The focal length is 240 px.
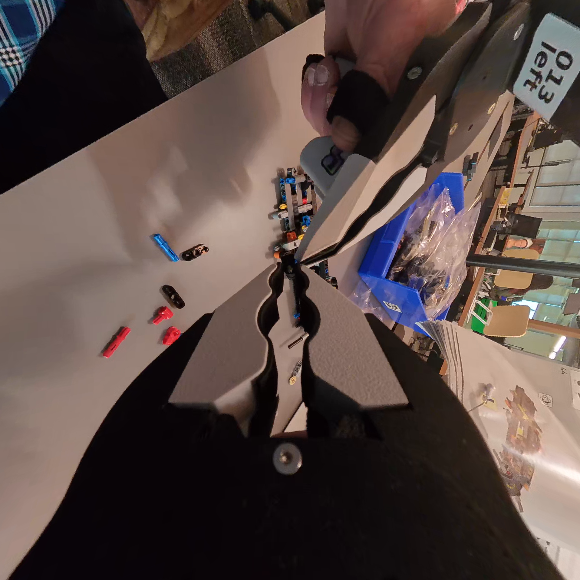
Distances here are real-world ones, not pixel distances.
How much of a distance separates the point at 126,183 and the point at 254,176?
4.32 inches

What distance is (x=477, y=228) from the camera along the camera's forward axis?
94.05 inches

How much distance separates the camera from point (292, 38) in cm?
22.9

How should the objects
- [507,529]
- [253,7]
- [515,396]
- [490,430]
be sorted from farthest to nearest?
[253,7] → [515,396] → [490,430] → [507,529]

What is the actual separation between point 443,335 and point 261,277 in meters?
0.353

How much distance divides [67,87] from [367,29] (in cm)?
21.5

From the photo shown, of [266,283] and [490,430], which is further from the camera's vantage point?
[490,430]

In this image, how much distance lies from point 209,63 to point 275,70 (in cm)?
95.6

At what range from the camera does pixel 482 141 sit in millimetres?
921

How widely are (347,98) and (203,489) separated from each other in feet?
0.548

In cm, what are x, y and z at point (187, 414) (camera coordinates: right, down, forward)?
(-2.6, 3.1, 6.1)

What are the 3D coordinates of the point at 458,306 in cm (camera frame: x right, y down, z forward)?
(144.5, 13.9, 210.0)

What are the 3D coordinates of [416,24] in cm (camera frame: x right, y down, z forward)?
(6.2, -13.1, 12.0)

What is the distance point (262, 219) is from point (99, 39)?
0.191 m

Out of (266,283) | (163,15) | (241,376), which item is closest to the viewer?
(241,376)

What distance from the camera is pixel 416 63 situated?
107mm

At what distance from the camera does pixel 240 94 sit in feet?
0.673

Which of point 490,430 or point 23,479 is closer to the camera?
point 23,479

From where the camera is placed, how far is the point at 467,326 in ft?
6.555

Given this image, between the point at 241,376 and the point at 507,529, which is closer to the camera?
the point at 507,529

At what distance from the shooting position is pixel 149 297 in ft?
0.619

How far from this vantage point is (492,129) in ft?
3.299

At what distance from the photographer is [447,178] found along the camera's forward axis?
15.75 inches
